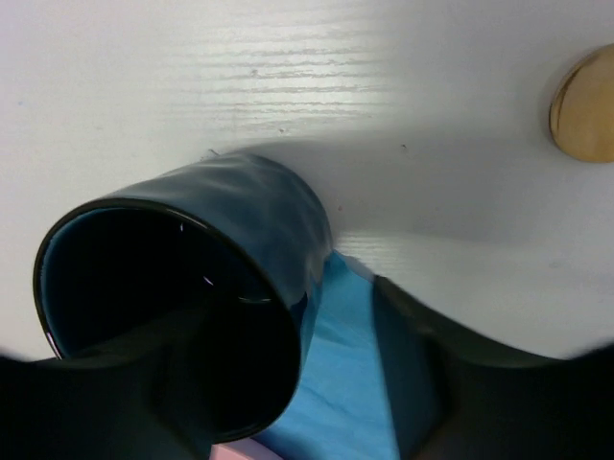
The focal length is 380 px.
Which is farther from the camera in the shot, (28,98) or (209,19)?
(28,98)

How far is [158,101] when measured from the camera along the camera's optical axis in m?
0.177

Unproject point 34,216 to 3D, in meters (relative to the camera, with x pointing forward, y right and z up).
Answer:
(0.219, -0.158, 0.007)

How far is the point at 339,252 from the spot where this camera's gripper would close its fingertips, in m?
0.042

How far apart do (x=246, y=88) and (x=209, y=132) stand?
2.7 centimetres

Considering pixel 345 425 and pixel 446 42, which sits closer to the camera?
pixel 446 42

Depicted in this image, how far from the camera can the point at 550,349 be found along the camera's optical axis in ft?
0.598

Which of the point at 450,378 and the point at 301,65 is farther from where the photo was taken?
the point at 301,65

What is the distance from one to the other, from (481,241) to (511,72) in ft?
0.232

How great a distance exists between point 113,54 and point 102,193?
7.2 cm

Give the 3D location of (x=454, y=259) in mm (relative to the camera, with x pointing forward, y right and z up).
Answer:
(175, 70, -14)

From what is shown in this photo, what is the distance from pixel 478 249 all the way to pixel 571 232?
3.8cm

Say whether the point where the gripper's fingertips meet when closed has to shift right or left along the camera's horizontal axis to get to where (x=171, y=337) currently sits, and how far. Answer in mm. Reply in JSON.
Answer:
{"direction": "left", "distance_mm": 29}

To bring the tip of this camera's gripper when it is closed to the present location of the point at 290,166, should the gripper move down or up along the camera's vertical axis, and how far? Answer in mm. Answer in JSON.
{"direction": "up", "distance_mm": 50}

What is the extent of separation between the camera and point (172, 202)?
0.104 meters

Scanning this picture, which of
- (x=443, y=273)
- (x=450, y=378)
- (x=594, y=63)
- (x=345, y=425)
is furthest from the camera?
(x=345, y=425)

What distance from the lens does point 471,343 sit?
7.7 centimetres

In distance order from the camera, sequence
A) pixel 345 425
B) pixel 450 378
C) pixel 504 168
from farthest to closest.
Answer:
1. pixel 345 425
2. pixel 504 168
3. pixel 450 378

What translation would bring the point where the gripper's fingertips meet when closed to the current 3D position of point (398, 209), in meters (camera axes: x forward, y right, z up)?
(0.023, 0.043, 0.029)

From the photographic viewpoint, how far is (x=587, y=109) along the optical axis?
134 millimetres

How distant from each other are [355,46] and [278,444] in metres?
0.234

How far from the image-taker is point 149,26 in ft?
0.541

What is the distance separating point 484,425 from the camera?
2.24 inches

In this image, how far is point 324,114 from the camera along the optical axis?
163 millimetres

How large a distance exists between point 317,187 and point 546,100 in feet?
0.321

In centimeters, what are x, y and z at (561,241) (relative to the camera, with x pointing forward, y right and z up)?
(16.2, 11.2, -0.5)

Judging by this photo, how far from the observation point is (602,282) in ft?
0.541
